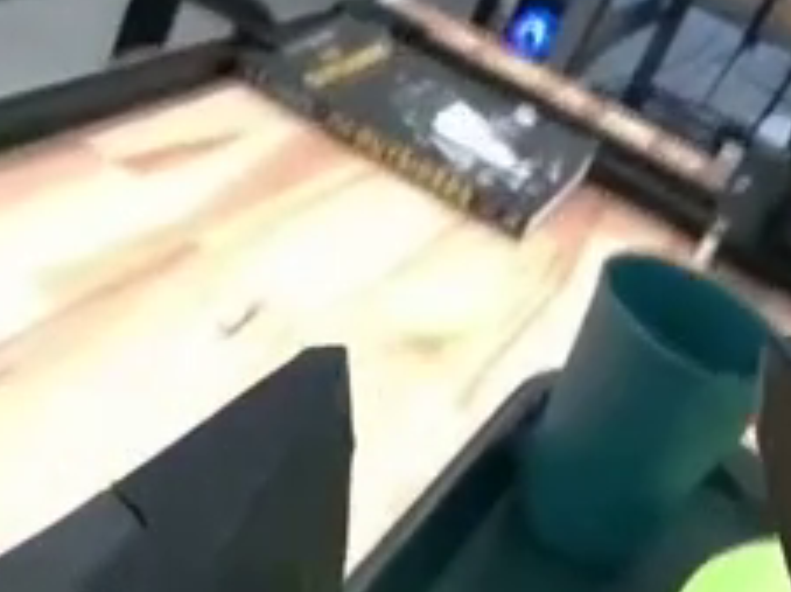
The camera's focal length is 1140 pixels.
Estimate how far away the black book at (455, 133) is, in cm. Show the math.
Actual span ≈ 20.7 cm
Edge pixels: (291, 43), (564, 192)
Apparent span = sqrt((564 - 291)^2 + (192 - 43)^2) = 311 px
Depth = focal length * actual span / apparent span = 1140 * 20.7 / 311 = 75.9 cm
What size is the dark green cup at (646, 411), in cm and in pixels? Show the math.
Actual span ≈ 12.0 cm
Edge pixels: (581, 560), (706, 278)
Apparent span = sqrt((706 - 581)^2 + (560 - 278)^2) = 308 px
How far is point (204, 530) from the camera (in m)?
0.068
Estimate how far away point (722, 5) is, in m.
2.005
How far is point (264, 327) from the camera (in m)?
0.499
